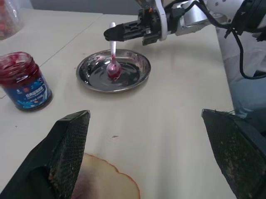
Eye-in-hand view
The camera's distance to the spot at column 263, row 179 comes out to 5.6 centimetres.
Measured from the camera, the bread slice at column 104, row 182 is 17.1 centimetres away.
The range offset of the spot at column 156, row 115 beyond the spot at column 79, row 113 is 16.0 centimetres.
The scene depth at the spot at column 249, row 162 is 6.2 centimetres.
